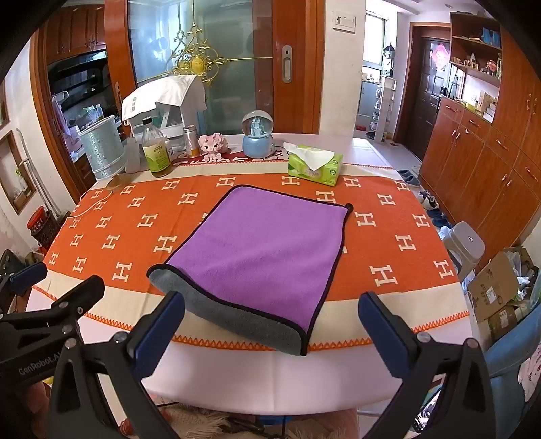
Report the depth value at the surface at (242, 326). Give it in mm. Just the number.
276

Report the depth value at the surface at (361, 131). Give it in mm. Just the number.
2825

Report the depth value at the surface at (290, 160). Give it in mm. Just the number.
520

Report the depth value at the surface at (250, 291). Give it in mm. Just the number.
328

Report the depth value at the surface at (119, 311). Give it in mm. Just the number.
291

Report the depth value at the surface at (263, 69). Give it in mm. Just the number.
628

